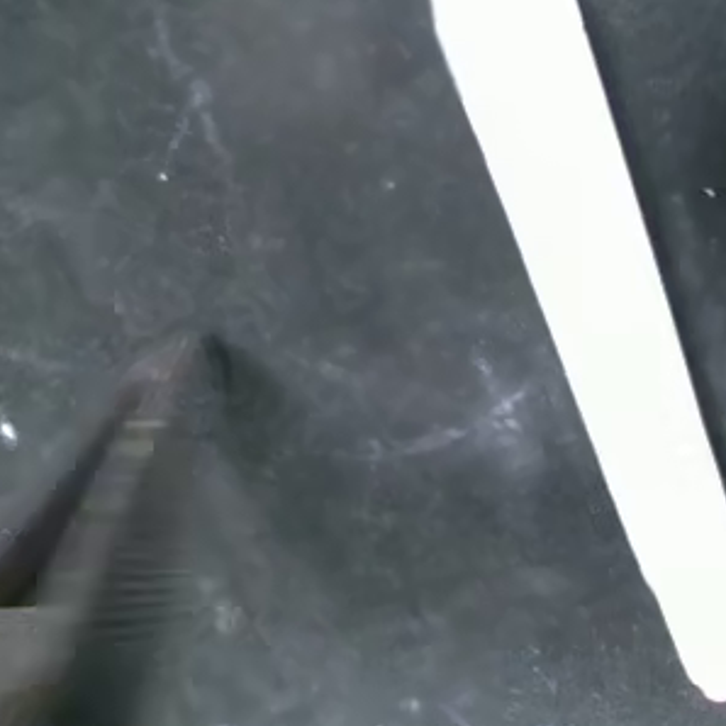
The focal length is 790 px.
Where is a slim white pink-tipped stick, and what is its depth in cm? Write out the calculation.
Pixel: (598, 308)
Opposite edges: (549, 330), (669, 292)
Span in the image = sqrt((669 - 549)**2 + (330 - 292)**2) = 126 px
Physical span ~ 1.8 cm
Distance = focal length * physical span / span in the image = 790 * 1.8 / 126 = 11.3 cm
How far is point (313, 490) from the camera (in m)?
0.13
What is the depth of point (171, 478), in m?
0.10
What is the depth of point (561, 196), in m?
0.11
